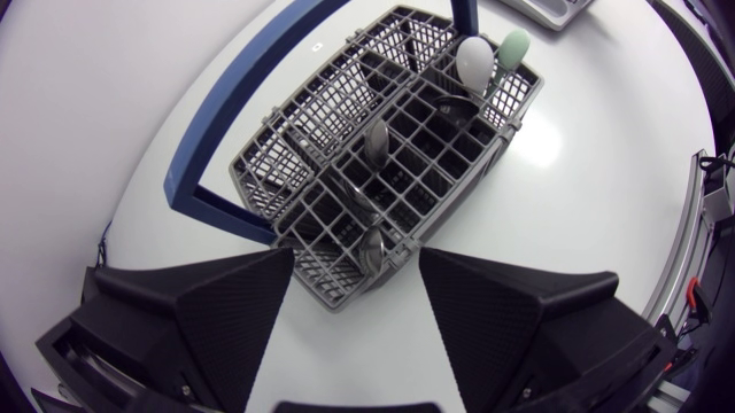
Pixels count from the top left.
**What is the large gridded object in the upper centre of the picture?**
It is a grey cutlery basket of the kind used in a dishwasher.

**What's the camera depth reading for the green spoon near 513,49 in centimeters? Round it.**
14

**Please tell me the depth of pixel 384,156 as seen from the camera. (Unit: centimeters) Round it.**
15

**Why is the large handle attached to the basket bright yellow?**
The large handle is not yellow; it is blue.

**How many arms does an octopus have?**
Eight arms

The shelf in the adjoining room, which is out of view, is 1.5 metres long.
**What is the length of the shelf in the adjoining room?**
The shelf in the adjoining room is 1.5 metres long.

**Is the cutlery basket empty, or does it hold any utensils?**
The cutlery basket is not empty, as it holds several utensils.

